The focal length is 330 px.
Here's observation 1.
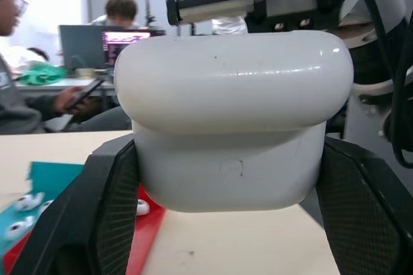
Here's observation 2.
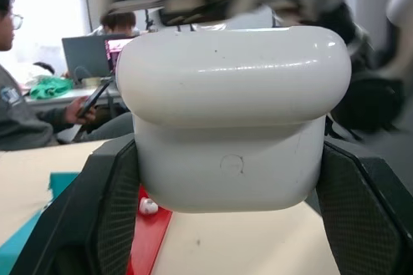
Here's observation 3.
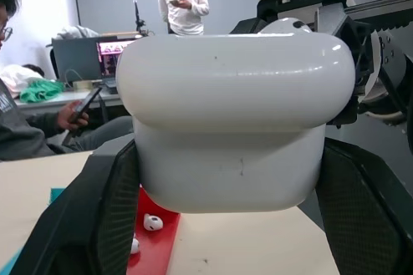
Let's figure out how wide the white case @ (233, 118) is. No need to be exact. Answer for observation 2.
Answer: 5 cm
